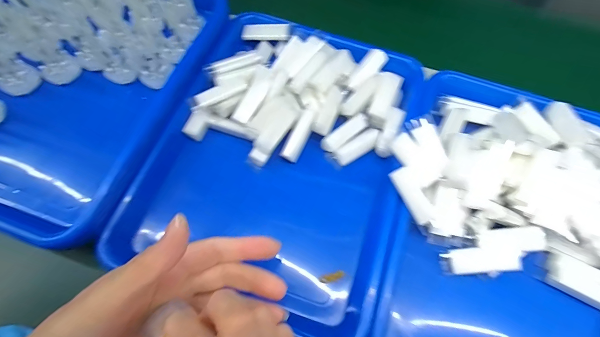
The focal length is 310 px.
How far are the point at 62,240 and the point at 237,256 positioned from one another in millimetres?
155

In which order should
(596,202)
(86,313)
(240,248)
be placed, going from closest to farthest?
(86,313)
(240,248)
(596,202)

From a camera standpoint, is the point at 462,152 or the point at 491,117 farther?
the point at 491,117

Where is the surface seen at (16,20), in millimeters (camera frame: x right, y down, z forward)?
(-294, -153, 316)

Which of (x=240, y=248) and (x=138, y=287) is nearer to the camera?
(x=138, y=287)

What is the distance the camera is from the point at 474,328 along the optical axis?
31.2 cm

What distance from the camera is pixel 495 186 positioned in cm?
28.8

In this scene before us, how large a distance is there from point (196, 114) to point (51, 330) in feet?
0.722

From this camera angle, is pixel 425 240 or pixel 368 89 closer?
pixel 425 240

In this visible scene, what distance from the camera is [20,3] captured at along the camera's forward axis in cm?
33.8

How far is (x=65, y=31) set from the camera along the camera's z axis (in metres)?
0.350

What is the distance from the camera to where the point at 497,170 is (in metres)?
0.289

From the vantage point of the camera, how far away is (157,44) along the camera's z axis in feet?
1.093

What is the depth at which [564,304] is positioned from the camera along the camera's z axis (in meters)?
0.296

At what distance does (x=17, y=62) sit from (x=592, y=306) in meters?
0.616

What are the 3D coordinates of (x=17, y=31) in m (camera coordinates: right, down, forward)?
(-0.297, -0.144, 0.322)

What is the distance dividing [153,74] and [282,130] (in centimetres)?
15.4

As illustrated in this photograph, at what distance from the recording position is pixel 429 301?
0.301 m

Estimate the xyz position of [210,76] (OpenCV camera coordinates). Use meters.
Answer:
(-0.100, -0.103, 0.341)

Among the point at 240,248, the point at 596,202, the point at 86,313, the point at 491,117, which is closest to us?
the point at 86,313

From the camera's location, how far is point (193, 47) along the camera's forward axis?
33.7 centimetres

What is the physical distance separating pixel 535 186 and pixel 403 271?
14.5cm

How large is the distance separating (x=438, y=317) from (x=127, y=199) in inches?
12.75
